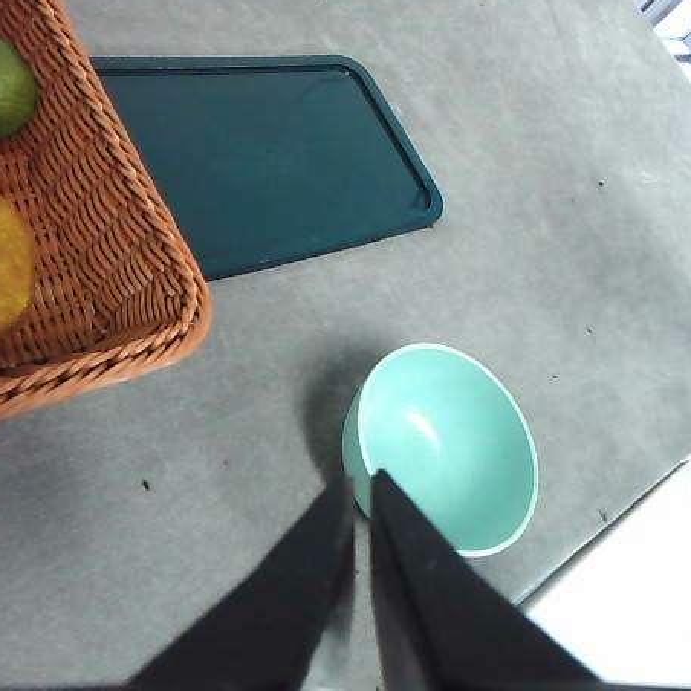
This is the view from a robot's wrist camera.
Input: How far am I from the bowl @ (431,419), measured at the fingertips? No need to be exact. Reply in plain English.
Output: About 318 mm.
Input: How distant is the wicker basket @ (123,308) from the gripper fingertips? No need to be exact. Reply in plain English.
Output: Distance is 259 mm.
